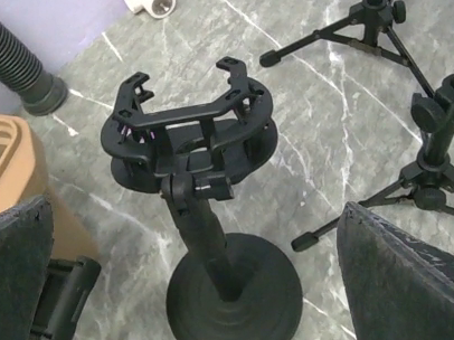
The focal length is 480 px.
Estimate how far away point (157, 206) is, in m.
0.458
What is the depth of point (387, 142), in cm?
45.0
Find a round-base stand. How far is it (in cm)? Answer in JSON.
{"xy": [234, 334], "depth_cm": 36.4}
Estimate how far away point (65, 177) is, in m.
0.497
